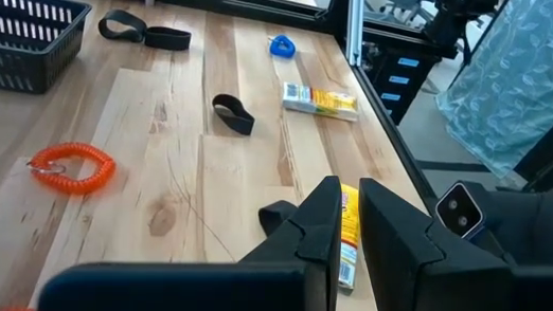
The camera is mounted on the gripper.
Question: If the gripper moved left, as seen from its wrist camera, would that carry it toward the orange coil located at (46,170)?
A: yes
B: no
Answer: A

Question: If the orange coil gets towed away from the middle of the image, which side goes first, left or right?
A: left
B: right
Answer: A

